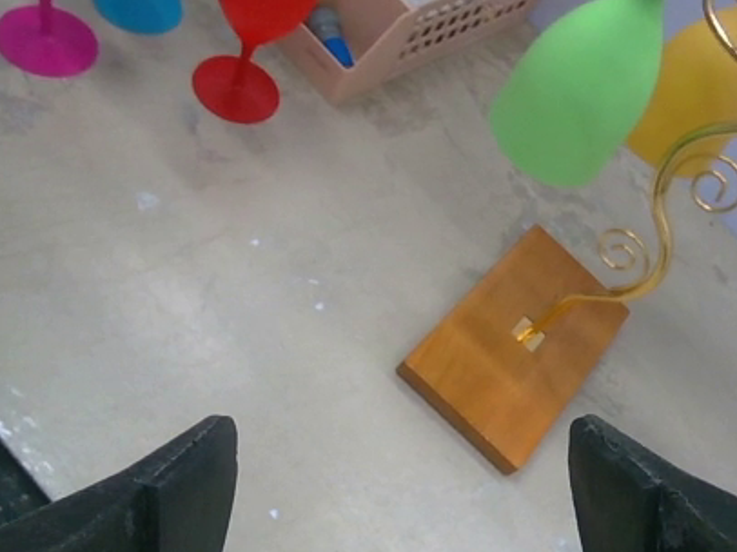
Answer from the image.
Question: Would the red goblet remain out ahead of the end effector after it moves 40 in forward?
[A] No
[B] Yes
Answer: A

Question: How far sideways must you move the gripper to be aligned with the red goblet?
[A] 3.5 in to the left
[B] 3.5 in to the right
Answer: A

